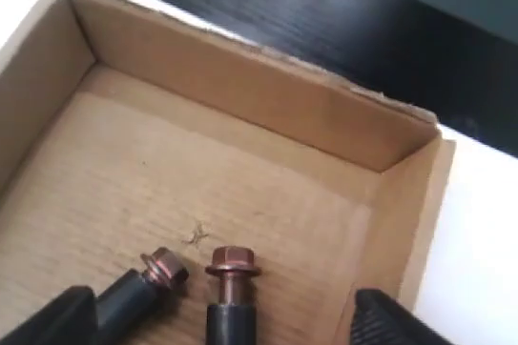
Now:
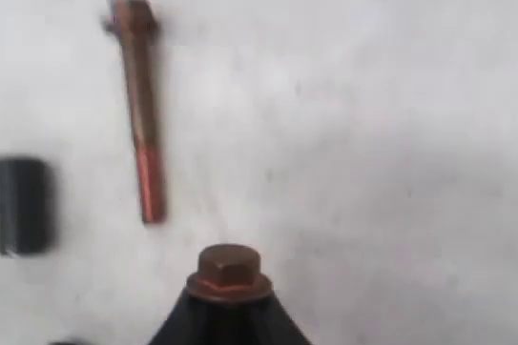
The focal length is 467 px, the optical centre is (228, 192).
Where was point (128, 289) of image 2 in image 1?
out of view
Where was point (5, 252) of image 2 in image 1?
out of view
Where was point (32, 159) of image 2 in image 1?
out of view
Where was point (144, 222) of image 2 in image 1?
out of view
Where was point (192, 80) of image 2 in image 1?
out of view
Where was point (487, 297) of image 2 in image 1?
out of view
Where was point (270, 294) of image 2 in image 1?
on the gripper
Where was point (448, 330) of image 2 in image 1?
out of view
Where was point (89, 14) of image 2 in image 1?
out of view
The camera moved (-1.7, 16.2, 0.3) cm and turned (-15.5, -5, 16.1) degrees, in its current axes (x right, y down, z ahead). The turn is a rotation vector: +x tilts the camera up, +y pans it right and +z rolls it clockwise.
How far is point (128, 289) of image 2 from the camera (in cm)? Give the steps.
In image 1: out of view, so can't triangulate
Estimated depth ≈ 18.5 cm
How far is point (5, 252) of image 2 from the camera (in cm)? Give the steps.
In image 1: out of view, so can't triangulate
Estimated depth ≈ 17.5 cm
